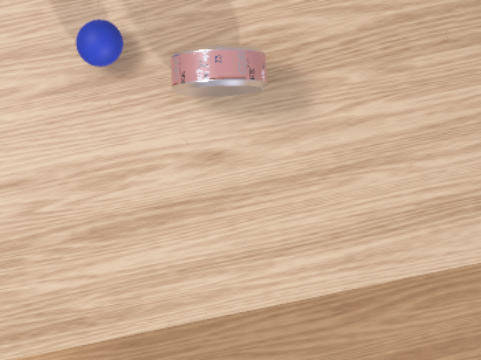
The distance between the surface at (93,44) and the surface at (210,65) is 116 millimeters.
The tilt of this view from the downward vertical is 2 degrees.
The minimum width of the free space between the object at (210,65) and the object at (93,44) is 49 millimeters.
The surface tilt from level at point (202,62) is 19 degrees.
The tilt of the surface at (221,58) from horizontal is 3 degrees.
